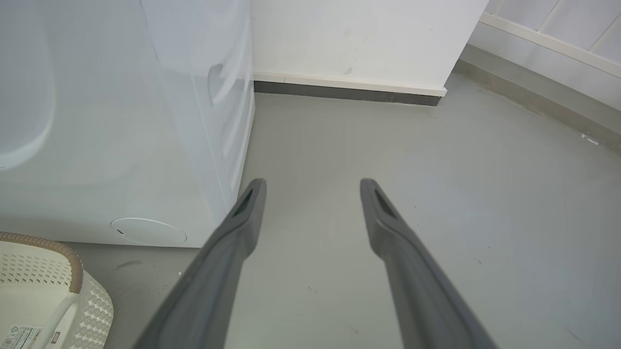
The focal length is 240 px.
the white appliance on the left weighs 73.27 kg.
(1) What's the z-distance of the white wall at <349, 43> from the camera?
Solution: I'd estimate 0.757m.
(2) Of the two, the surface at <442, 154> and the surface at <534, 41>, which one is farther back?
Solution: The surface at <534, 41> is the farther one.
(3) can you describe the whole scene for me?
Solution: two grey gripper fingers reach in from the bottom over a smooth grey floor. on the left there's a glossy white appliance with a cream basket in front of it. white walls run along the back and the right side.
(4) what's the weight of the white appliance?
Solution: 73.27 kg
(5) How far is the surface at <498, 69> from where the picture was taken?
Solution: Approximately 1.098m.
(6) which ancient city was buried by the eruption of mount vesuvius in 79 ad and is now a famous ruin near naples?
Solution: that was pompeii.
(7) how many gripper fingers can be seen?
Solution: two
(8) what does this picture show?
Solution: it shows a gripper's two grey fingers over a plain grey floor, with a white appliance and part of a basket on the left.
